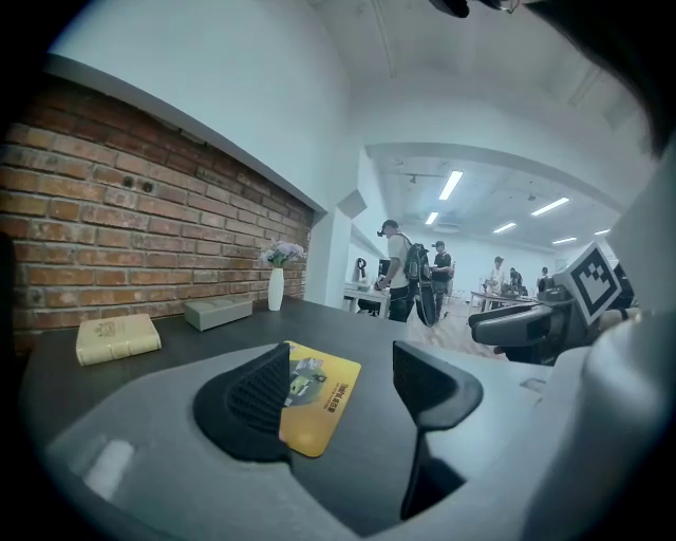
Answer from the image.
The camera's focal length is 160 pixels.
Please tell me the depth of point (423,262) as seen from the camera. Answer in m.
1.6
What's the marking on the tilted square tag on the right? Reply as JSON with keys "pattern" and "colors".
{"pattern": "blocky square fiducial-style marker", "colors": ["black", "white"]}
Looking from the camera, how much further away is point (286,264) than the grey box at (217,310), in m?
0.6
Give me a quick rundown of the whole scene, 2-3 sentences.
A gripper with two black fingers is held over a dark table, with a yellow card lying between the fingers. A book, a grey box and a white vase of flowers sit towards the back of the table, near a brick wall. Several people are standing around in a large white room in the background.
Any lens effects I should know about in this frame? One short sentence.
Yes, it has strong wide-angle fisheye distortion with dark corners.
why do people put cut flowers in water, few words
To keep them fresh longer
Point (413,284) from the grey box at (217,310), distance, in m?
1.6
